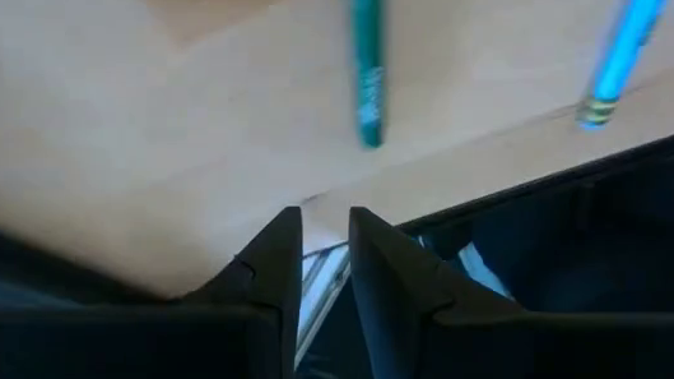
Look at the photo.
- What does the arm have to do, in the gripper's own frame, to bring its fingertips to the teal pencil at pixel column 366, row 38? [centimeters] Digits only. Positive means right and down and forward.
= (1.0, -4.7, 1.7)
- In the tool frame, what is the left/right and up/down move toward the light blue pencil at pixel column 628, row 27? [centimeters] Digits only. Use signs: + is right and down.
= (9.4, -5.0)
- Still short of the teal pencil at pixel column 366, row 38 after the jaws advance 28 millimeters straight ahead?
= No.
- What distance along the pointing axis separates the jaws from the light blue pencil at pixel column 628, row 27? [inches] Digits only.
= 1.4
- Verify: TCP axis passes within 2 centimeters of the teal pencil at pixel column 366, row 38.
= No.
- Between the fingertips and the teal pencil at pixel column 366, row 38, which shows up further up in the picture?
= The teal pencil at pixel column 366, row 38.
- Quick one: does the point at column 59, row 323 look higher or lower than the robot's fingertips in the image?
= Lower.
